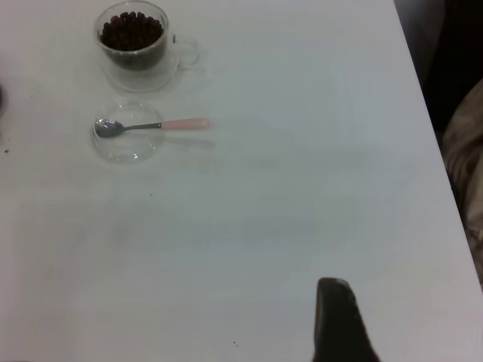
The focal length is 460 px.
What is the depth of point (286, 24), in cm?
64.3
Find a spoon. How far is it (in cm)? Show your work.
Location: (106, 128)
Opposite edges: (94, 128), (203, 128)
Size in pixels = 203 - 94 = 109 px
Physical size ≈ 13.0 cm
Distance from the camera = focal length × physical size / size in pixels = 460 × 13.0 / 109 = 54.9 cm
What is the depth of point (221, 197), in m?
0.516
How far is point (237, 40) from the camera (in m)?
0.628
